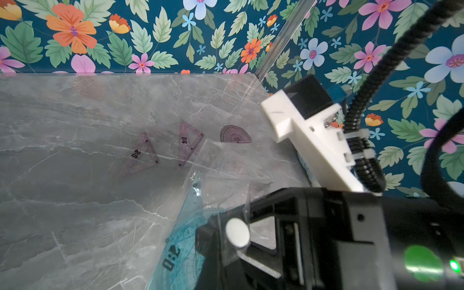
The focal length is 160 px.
The purple protractor has a width of 5.3 cm.
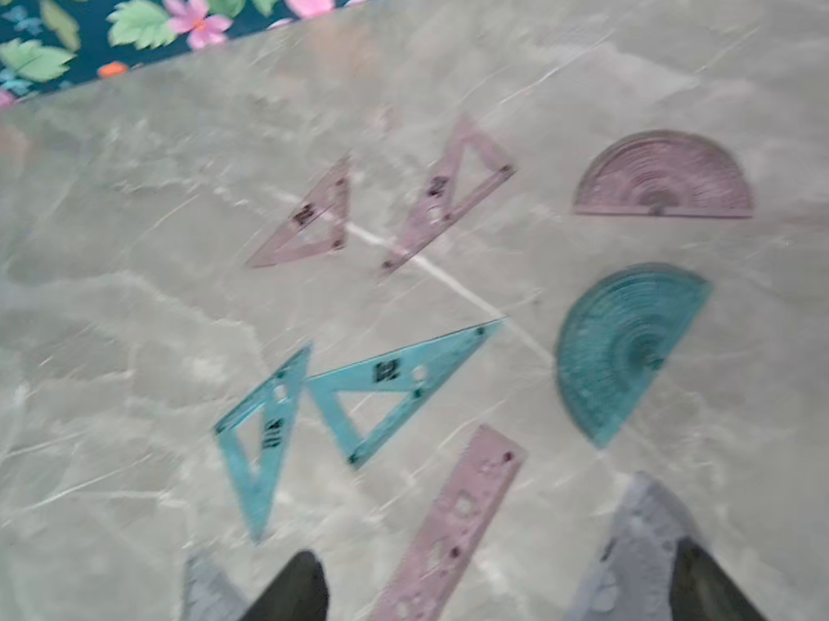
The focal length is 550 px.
The teal plastic protractor has a width of 5.6 cm.
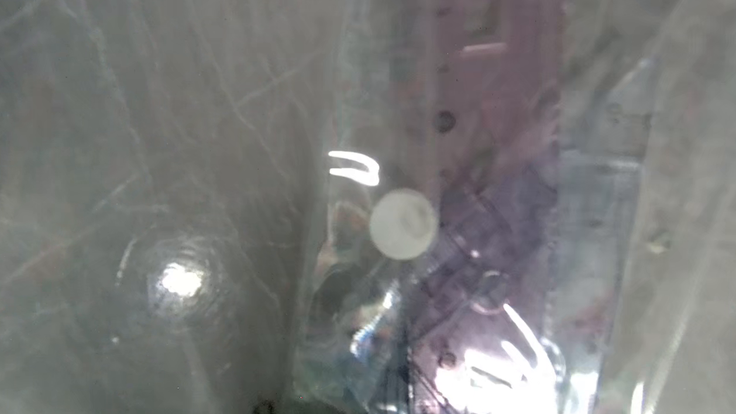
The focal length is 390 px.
The white snap button has a width of 1.5 cm.
